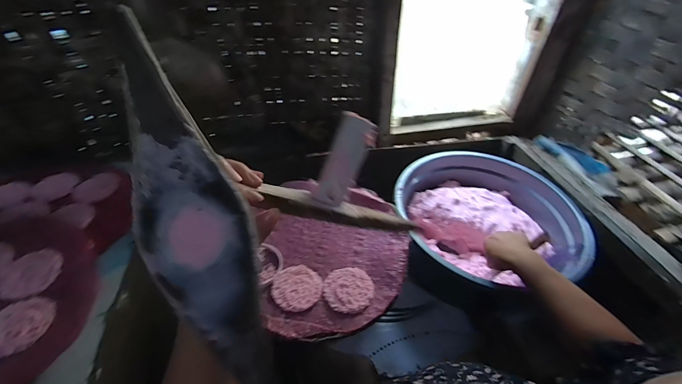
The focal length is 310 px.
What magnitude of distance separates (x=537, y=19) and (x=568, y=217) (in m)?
0.566

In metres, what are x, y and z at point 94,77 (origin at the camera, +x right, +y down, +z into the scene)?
(-0.597, -0.277, 0.741)

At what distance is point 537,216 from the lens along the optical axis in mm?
770

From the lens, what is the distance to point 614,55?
0.770 m

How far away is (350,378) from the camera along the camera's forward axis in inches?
22.93

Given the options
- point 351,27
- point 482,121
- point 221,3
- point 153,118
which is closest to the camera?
point 153,118

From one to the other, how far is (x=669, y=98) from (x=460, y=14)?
27.29 inches

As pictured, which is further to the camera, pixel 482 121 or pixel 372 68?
pixel 482 121

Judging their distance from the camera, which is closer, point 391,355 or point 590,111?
point 391,355

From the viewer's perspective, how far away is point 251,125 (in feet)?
2.997

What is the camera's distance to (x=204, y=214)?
18.2 centimetres

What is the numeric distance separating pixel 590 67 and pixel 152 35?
3.455 ft

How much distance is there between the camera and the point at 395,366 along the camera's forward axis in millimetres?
608

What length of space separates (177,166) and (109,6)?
0.726 meters

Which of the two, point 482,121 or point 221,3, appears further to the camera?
point 482,121

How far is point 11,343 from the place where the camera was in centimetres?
41.1

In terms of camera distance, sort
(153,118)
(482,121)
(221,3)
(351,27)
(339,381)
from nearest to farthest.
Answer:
(153,118), (339,381), (221,3), (351,27), (482,121)

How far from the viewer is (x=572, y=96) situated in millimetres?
885

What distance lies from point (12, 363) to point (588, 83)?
4.261 ft

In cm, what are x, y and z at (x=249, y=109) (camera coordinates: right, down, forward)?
(-26.6, -24.2, 89.3)

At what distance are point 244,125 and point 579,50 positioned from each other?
960mm

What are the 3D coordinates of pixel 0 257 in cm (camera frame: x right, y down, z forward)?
(-54.7, 10.5, 49.1)

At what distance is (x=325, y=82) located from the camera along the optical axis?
88.6 centimetres
